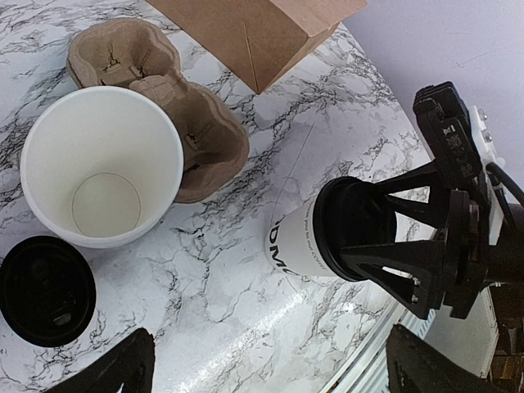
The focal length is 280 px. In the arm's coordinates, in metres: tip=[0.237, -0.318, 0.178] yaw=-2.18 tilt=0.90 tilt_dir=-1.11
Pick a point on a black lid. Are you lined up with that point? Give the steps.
Black lid: at (47, 294)
Where the gripper would land if lowered straight down: (176, 312)
Offset right in the picture: about -0.118 m
Offset up in the picture: about 0.005 m
Picture right, in the arm's axes = (cos(yaw), sin(yaw)) = (cos(-2.18), sin(-2.18)) = (-0.572, -0.820)
Picture up, in the arm's axes = (-sin(yaw), cos(yaw)) = (0.820, -0.572)
Move = offset right * picture right + offset up * picture up = -0.118 * (-0.572, -0.820) + 0.005 * (0.820, -0.572) = (0.072, 0.094) m
Goal = tip + move = (0.237, -0.318) + (0.072, 0.094) = (0.309, -0.224) m
Length of the move = sqrt(0.072^2 + 0.094^2) = 0.118 m
Lined up (within 0.02 m)? 0.118 >= 0.02, so no
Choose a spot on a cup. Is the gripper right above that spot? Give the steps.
Cup: at (102, 161)
Where the gripper would land if lowered straight down: (176, 312)
Offset right in the picture: about -0.081 m
Offset up in the picture: about 0.119 m
Picture right, in the arm's axes = (cos(yaw), sin(yaw)) = (cos(-2.18), sin(-2.18)) = (-0.572, -0.820)
Picture up, in the arm's axes = (-sin(yaw), cos(yaw)) = (0.820, -0.572)
Move = offset right * picture right + offset up * picture up = -0.081 * (-0.572, -0.820) + 0.119 * (0.820, -0.572) = (0.144, -0.002) m
Goal = tip + move = (0.237, -0.318) + (0.144, -0.002) = (0.381, -0.320) m
Length of the move = sqrt(0.144^2 + (-0.002)^2) = 0.144 m
Lined up (within 0.02 m)? 0.144 >= 0.02, so no
